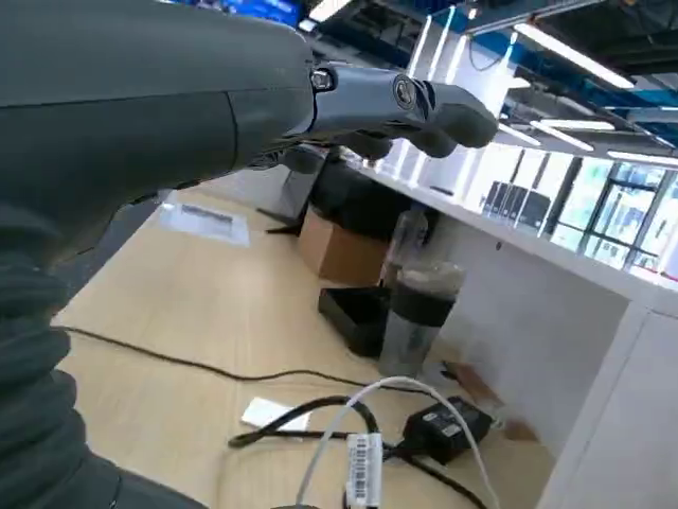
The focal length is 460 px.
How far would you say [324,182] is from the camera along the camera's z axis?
952 millimetres

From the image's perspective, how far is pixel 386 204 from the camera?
35.85 inches

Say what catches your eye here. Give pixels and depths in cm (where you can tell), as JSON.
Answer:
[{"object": "black adapter", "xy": [442, 425], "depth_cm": 44.5}, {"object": "bottle", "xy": [415, 312]}]

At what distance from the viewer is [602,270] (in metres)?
0.293

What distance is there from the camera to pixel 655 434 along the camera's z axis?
0.312 m

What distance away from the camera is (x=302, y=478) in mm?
364
